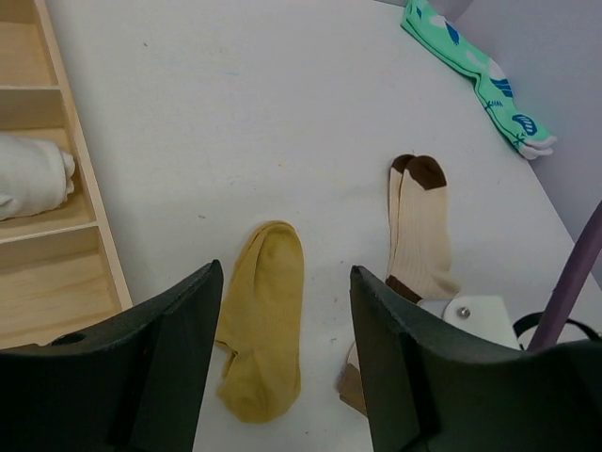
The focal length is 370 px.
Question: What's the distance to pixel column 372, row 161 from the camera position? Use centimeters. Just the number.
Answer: 46.0

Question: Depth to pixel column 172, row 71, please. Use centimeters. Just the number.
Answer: 37.4

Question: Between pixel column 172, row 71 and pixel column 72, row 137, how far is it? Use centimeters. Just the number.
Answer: 15.4

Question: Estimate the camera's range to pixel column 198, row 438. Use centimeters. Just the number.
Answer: 26.0

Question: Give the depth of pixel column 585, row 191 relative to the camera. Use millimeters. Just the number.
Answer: 629

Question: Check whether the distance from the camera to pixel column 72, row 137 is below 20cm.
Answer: No.

